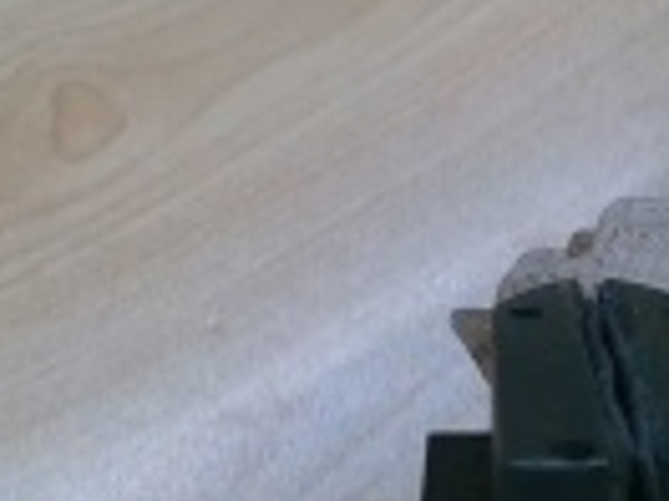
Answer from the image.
- Checking: how far is pixel 144,27 from my camera right now? [millimeters] Just the number.
= 189
- How far is pixel 524,43 from pixel 63,306? [millimeters] Just the number.
= 86
- Out of pixel 397,68 and pixel 190,371, which one is the farther away?
= pixel 397,68
- What is the distance between the camera and pixel 560,154? [millimeters] Just the number.
= 175
- Pick the farther one: pixel 114,2 or pixel 63,306.
= pixel 114,2
